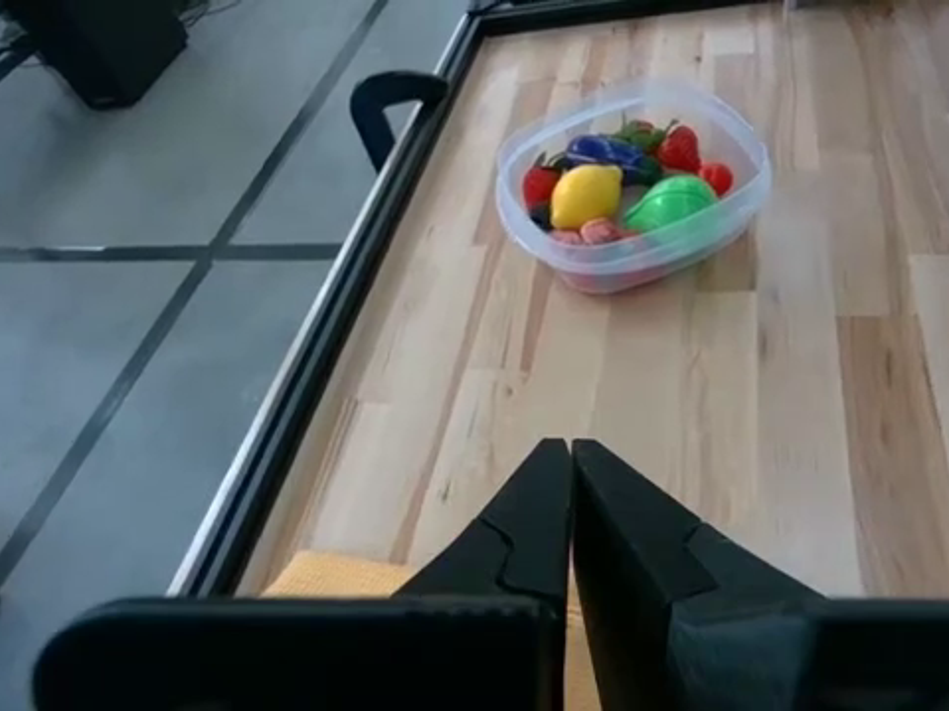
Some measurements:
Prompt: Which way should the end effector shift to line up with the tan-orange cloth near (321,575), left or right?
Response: Left

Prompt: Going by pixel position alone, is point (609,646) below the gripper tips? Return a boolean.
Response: True

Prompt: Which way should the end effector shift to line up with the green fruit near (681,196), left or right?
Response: Right

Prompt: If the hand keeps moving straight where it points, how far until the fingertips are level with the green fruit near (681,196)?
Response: Approx. 31.9 centimeters

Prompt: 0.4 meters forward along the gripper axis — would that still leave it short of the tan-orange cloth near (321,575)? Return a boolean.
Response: False

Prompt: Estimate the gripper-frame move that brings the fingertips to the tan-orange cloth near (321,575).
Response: Left: 11.6 centimeters / down: 16.5 centimeters / forward: 18.1 centimeters

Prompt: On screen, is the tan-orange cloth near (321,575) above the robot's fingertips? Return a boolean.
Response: False

